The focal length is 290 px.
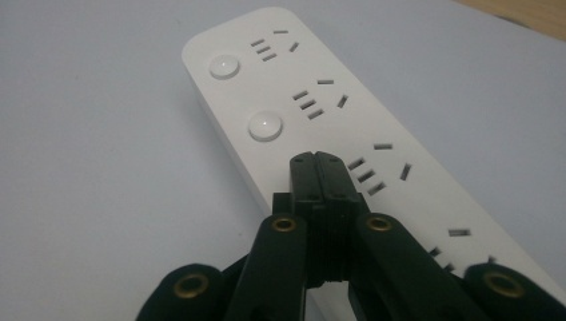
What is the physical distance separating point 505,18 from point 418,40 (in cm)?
8.0

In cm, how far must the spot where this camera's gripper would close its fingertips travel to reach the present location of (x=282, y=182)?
0.9

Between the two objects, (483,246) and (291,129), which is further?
(291,129)

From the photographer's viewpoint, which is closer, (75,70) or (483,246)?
(483,246)

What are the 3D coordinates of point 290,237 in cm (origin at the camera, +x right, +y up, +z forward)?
(0.2, -1.6, 6.0)

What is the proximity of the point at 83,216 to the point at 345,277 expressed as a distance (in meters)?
0.14

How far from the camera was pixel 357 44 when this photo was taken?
19.3 centimetres

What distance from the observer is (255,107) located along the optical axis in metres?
0.13

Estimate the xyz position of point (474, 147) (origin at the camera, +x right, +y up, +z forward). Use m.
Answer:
(0.103, 0.007, 0.155)

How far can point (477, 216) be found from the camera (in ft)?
0.34

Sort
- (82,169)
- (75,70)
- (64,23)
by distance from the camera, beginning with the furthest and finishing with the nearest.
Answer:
(64,23), (75,70), (82,169)

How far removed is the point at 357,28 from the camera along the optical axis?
7.90 inches

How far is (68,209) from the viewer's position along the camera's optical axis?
5.75 inches

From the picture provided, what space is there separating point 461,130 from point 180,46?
0.604ft

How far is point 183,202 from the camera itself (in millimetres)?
146

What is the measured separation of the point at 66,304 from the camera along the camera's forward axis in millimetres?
126

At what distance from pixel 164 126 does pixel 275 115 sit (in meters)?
0.08

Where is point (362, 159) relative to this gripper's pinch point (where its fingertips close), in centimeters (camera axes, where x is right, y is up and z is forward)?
(2.4, 0.7, 0.6)

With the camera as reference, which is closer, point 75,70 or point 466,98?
point 466,98

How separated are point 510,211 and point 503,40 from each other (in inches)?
4.81

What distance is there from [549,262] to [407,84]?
11.1cm

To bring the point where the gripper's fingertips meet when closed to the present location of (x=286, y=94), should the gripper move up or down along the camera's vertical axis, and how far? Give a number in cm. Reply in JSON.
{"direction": "up", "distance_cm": 3.7}

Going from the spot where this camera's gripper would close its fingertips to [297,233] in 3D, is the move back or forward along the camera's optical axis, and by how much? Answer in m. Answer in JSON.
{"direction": "back", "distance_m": 0.052}

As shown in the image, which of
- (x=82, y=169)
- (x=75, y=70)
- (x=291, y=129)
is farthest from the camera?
(x=75, y=70)

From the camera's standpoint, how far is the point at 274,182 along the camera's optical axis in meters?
0.12

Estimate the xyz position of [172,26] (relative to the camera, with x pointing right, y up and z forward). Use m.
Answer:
(-0.080, 0.097, 0.210)

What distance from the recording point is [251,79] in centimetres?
14.0
